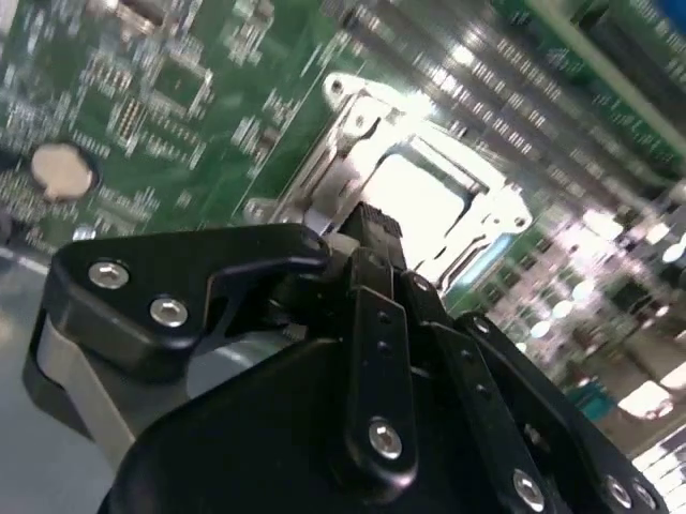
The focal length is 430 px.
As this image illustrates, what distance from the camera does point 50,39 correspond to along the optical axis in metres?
0.138

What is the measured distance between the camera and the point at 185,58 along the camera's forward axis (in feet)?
0.471

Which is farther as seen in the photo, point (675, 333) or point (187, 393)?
point (675, 333)

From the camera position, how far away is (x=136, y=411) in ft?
0.214

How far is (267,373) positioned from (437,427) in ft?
0.113

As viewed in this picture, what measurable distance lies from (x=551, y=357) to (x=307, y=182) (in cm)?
15.9

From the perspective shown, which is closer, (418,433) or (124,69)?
(418,433)

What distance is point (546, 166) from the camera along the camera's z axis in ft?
0.558

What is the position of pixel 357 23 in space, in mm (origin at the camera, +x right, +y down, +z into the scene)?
(5, -77, 141)

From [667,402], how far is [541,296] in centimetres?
7.8

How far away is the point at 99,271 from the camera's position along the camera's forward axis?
0.238ft

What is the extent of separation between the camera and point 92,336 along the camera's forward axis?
2.69 inches

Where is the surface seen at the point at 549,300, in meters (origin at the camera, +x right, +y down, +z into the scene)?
(0.100, 0.022, 0.203)

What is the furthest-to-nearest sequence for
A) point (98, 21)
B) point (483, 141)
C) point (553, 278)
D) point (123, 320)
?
point (553, 278) > point (483, 141) > point (98, 21) > point (123, 320)

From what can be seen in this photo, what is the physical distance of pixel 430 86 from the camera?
0.497 feet

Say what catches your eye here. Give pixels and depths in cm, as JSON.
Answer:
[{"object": "cpu", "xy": [413, 198], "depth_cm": 16.5}]

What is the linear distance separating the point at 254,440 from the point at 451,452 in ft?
0.120

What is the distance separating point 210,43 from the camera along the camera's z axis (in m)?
0.142
